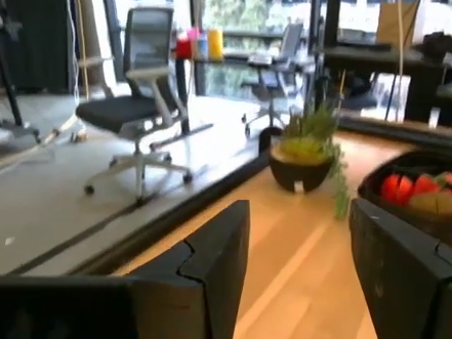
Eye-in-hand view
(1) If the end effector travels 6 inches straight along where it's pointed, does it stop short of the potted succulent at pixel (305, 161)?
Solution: Yes.
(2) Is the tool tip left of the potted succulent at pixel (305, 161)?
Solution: Yes.
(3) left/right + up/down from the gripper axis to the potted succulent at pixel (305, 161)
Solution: 1.5 inches right and 4.4 inches down.
